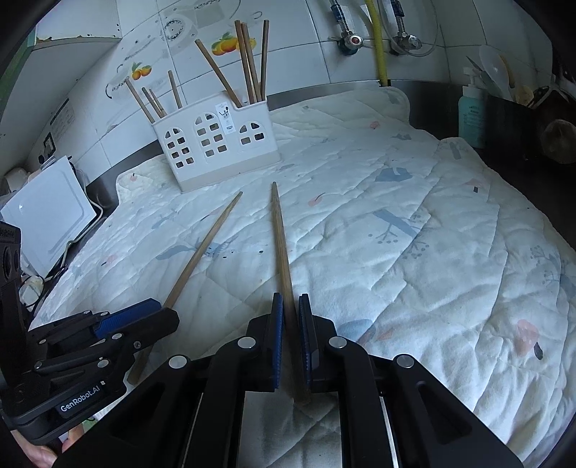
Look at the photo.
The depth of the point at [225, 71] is 14.6 inches.
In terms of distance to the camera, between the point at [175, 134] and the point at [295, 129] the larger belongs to the point at [295, 129].
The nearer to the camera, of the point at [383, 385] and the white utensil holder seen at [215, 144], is the point at [383, 385].
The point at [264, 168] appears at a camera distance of 13.4 inches.
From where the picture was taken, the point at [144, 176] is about 19.3 inches away.
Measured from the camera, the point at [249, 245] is 7.4 inches away.
